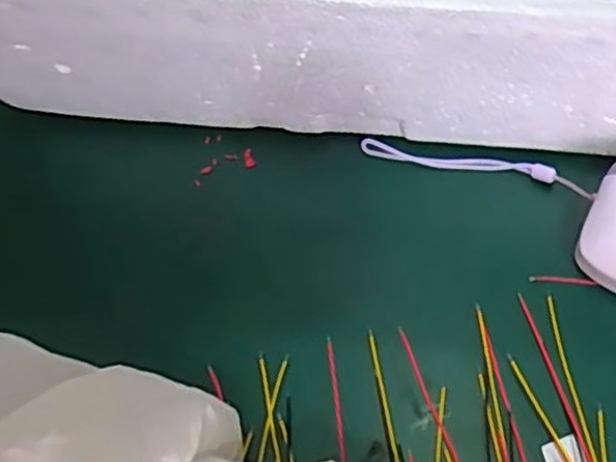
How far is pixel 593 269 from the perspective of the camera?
0.29 m

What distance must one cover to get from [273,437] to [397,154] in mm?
140

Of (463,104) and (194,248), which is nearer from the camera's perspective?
(463,104)

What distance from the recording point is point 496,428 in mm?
284

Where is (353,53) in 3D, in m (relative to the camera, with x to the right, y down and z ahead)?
(0.019, -0.075, 0.291)

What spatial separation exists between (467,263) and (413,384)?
57mm

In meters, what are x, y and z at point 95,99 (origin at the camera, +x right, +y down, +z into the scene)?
(-0.104, -0.068, 0.381)

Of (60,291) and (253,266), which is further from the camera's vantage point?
(60,291)

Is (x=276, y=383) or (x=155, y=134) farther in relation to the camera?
(x=155, y=134)

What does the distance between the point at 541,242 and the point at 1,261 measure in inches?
10.69

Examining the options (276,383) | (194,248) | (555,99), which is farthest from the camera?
(194,248)

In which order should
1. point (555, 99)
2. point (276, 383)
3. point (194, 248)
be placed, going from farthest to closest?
point (194, 248) → point (276, 383) → point (555, 99)

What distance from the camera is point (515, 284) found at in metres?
0.31

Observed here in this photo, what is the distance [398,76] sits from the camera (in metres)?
0.30

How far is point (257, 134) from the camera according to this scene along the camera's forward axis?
1.236 feet

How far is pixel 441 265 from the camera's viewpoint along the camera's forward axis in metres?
0.32

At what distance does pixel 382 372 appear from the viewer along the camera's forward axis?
1.017 ft

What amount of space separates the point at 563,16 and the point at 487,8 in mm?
29

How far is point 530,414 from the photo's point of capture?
284mm

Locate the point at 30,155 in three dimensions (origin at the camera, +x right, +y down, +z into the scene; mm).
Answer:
(-143, -43, 415)

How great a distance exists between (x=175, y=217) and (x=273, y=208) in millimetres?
50

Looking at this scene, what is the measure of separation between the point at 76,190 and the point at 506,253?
0.751ft

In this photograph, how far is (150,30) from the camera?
1.028 ft
